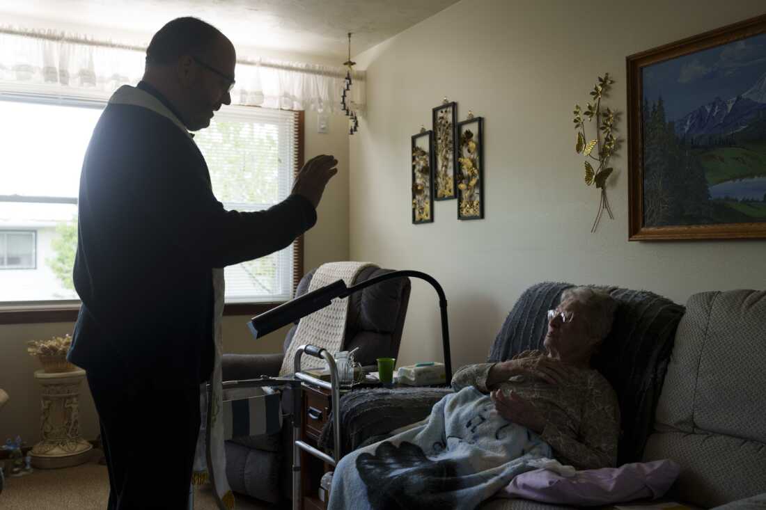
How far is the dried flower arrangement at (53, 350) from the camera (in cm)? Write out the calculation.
Opposite edges: (27, 345), (70, 345)
Real span ≈ 23.3 cm
Apparent span = 70 - 27 = 43 px
Focal length ≈ 710 px
Depth = focal length * real span / apparent span = 710 * 23.3 / 43 = 384.7 cm
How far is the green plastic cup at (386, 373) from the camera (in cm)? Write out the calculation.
Opposite edges: (386, 357), (386, 386)
Real span ≈ 11.7 cm
Apparent span = 386 - 357 = 29 px
Depth = focal length * real span / apparent span = 710 * 11.7 / 29 = 286.4 cm
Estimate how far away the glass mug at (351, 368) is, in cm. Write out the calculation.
Opposite edges: (344, 351), (351, 387)
Real span ≈ 15.3 cm
Apparent span = sqrt((351 - 344)^2 + (387 - 351)^2) = 37 px
Depth = focal length * real span / apparent span = 710 * 15.3 / 37 = 293.6 cm
